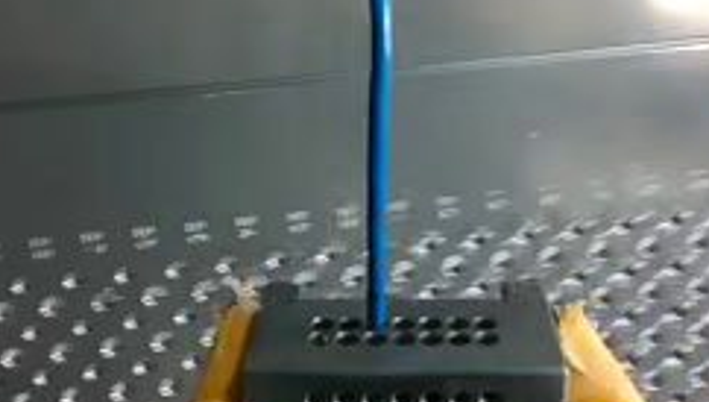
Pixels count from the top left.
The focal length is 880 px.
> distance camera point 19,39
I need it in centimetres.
Close to 32.7 centimetres.
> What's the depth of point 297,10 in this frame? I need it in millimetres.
It's roughly 326 millimetres from the lens.
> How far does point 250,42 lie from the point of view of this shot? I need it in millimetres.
Roughly 329 millimetres.
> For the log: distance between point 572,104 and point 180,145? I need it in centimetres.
approx 15.1 centimetres
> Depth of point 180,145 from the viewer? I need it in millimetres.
About 339 millimetres from the camera.
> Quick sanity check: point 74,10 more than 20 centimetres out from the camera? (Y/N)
Y.
